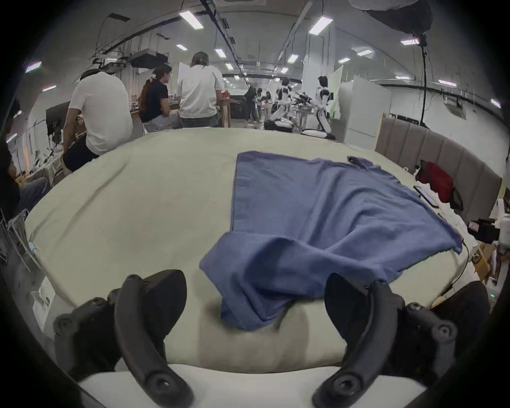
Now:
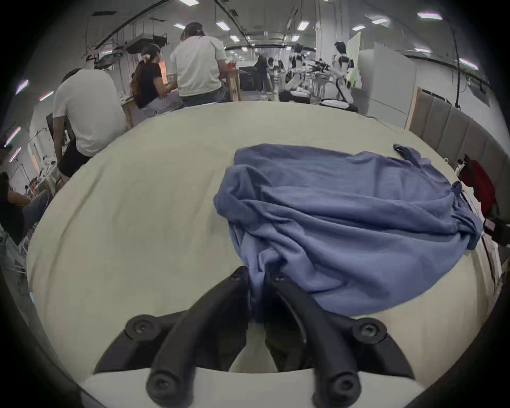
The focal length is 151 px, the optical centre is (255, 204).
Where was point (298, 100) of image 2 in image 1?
[281, 129]
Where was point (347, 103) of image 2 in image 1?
[325, 133]
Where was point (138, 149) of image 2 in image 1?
[157, 150]
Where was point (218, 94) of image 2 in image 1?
[213, 120]
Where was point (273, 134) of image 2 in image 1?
[258, 149]
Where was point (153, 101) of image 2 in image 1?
[157, 118]
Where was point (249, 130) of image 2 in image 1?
[242, 146]
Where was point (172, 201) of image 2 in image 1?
[200, 172]
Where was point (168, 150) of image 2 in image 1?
[187, 152]
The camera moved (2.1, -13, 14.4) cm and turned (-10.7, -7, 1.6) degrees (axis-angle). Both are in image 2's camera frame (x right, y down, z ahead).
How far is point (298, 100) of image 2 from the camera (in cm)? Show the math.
Same point in image 1: (281, 129)
Lens distortion: too large to triangulate
Depth by eye ≈ 271.4 cm
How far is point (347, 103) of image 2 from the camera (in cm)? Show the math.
Same point in image 1: (325, 133)
Lens distortion: too large to triangulate
Depth by eye ≈ 194.8 cm
